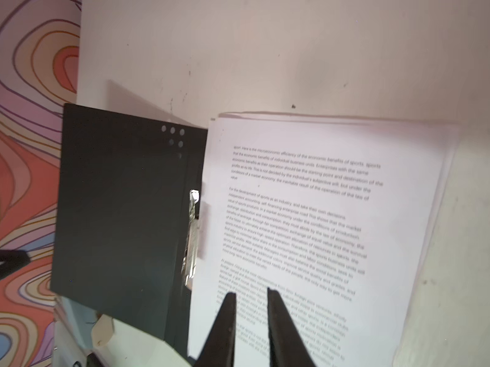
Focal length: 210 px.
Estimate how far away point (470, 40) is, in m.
0.141
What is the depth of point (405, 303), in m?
0.166
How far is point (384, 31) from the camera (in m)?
0.166
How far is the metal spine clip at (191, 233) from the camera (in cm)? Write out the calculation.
Actual size: about 13.3 cm
Edges: (187, 287), (196, 190)
Size in the image = sqrt((196 - 187)^2 + (287 - 190)^2) = 97 px
Distance from the camera = focal length * actual size / size in the image = 210 * 13.3 / 97 = 28.8 cm
